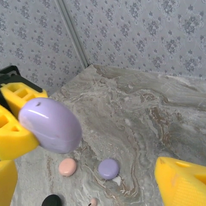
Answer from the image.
Is the case at column 51, row 124 within 0.6 in of the gripper's line of approach? Reply YES or NO.

NO.

In the approach direction, what's the distance between the fingertips and the pink disc at column 67, row 167? Give it in inches.

9.9 in.

How far away is the lilac disc at column 109, row 169 from the hand's fingertips? Give it in inches.

12.7 in.

So is the pink disc at column 67, row 167 left of the fingers, or right of them?

Left.

